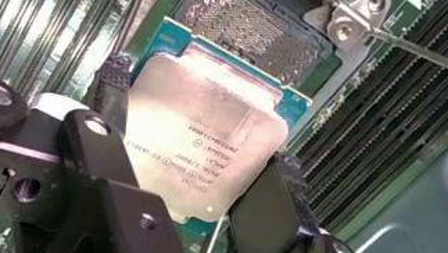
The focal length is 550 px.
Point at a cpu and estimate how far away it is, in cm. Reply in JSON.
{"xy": [210, 139], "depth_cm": 14.4}
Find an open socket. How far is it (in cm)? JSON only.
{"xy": [255, 24], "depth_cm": 18.3}
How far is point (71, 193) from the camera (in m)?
0.098
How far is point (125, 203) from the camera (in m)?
0.087
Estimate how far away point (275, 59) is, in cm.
18.9
